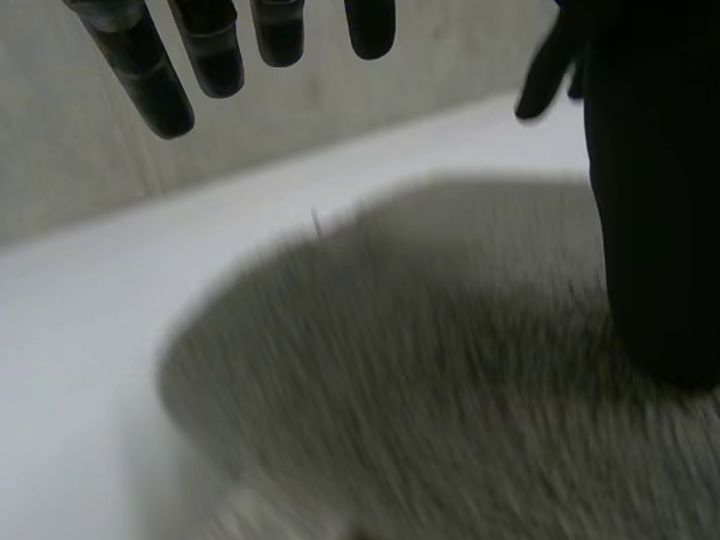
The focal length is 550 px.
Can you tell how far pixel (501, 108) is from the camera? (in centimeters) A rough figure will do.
74 cm

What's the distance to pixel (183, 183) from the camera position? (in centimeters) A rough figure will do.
63 cm

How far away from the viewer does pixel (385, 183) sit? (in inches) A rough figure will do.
22 in

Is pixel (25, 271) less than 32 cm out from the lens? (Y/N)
N

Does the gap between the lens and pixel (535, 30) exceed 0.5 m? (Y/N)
Y

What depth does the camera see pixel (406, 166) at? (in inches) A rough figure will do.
23 in

